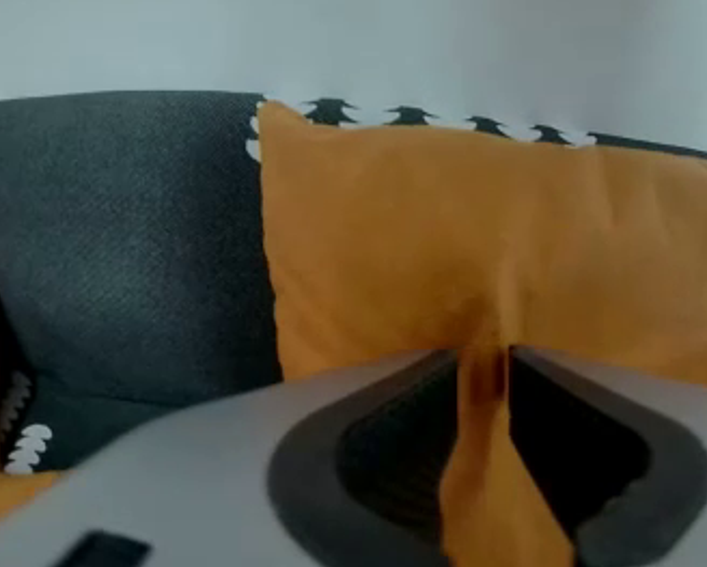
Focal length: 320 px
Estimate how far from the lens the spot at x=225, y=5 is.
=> The camera is 0.188 m from the spot at x=225, y=5.
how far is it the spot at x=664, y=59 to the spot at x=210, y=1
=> I get 0.402 m.
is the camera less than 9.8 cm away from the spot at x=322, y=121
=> No.
